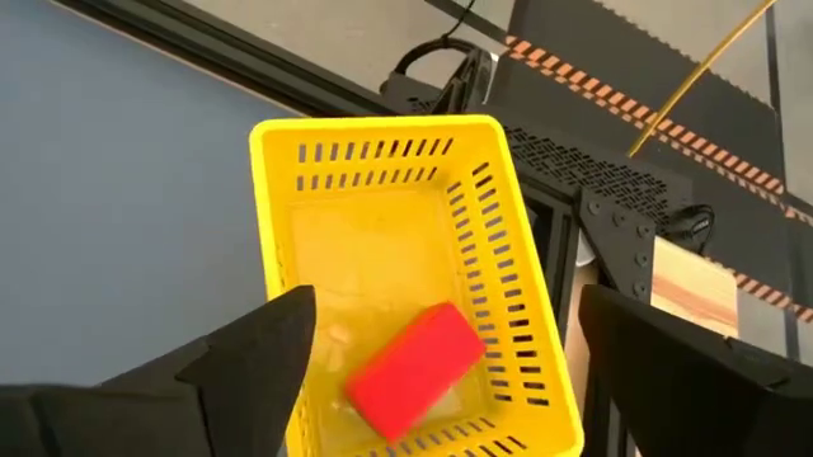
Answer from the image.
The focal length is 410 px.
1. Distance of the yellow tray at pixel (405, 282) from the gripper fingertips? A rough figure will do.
Roughly 11 centimeters.
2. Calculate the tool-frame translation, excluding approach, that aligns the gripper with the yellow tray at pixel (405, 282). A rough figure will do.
Left by 1 centimeter, down by 5 centimeters.
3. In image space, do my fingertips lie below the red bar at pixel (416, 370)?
No.
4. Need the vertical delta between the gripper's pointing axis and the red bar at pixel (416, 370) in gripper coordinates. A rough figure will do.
Down by 7 centimeters.
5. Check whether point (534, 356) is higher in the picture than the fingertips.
No.
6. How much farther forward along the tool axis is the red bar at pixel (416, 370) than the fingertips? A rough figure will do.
Roughly 5 centimeters.
